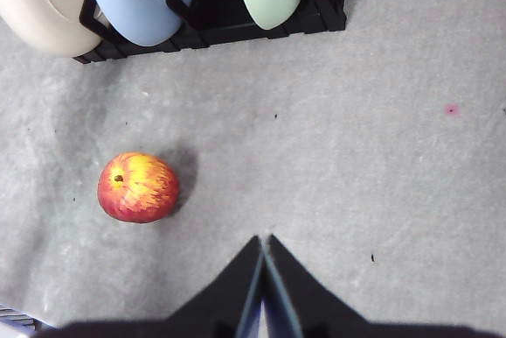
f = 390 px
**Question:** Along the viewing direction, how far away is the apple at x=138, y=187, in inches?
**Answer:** 15.0 in.

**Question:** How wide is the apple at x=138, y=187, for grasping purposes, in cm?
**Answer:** That'd be about 8.1 cm.

